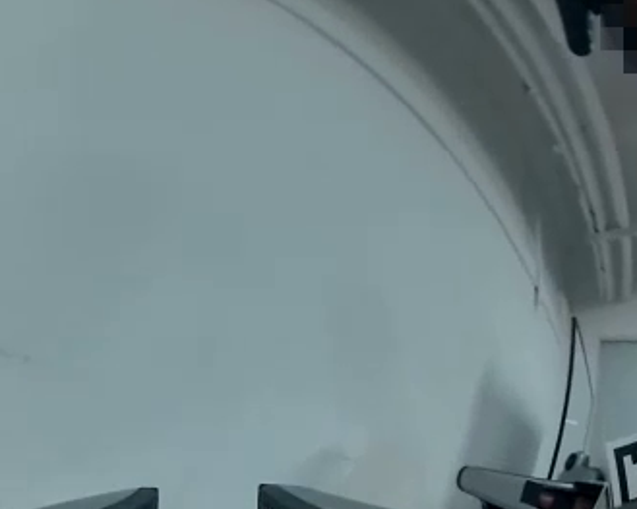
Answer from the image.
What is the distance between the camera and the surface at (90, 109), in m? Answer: Around 0.419 metres
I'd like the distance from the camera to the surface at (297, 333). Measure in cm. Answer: Around 56.2 centimetres
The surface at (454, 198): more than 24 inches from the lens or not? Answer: Yes
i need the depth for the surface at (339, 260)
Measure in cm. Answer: Around 67.6 centimetres
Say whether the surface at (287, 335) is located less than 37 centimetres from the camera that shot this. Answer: No
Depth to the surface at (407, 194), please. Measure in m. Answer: Around 0.912 metres
